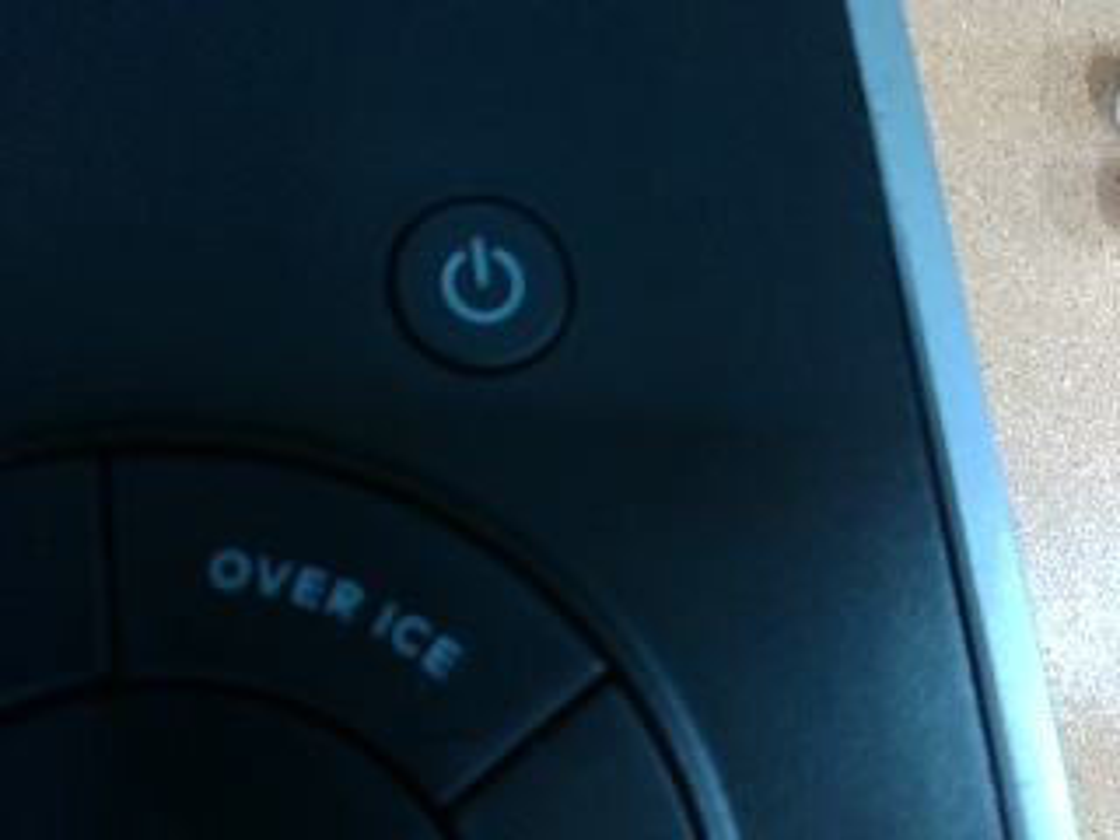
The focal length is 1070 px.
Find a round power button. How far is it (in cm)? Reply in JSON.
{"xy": [481, 271], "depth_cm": 7.1}
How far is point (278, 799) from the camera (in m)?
0.062
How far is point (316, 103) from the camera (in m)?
0.071
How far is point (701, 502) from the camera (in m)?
0.071
